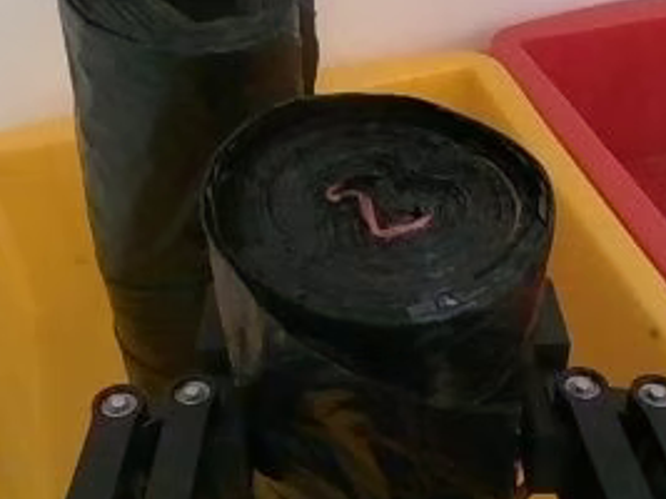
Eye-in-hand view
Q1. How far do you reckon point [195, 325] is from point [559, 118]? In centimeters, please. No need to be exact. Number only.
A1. 15

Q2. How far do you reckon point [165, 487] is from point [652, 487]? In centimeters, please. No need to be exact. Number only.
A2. 7

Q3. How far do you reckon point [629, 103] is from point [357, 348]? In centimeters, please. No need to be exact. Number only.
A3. 29

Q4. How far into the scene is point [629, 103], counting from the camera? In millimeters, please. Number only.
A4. 380

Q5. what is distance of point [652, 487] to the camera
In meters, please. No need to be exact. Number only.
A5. 0.14

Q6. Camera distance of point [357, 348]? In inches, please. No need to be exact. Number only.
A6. 5

